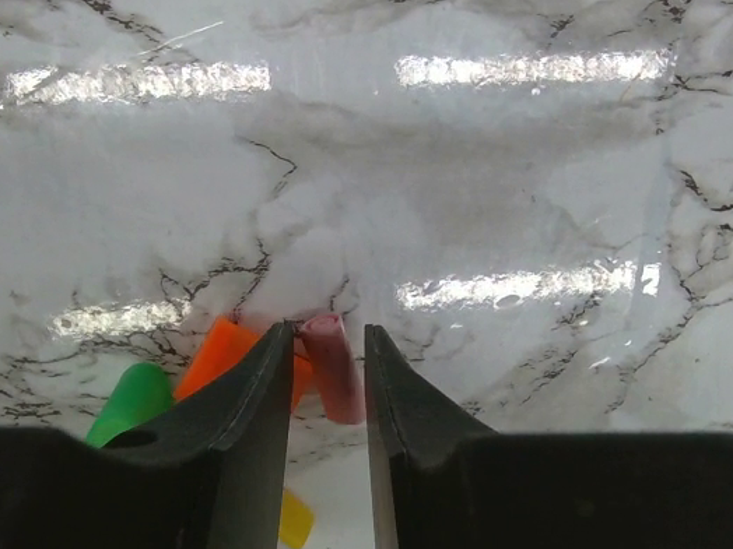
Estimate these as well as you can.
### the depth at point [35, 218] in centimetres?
14.3 centimeters.

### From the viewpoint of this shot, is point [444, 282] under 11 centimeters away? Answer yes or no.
No.

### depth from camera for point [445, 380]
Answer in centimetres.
17.3 centimeters.

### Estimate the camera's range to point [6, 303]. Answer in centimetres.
14.7 centimeters.

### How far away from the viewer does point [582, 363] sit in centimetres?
17.9 centimeters.

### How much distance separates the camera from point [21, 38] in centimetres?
13.2 centimeters.

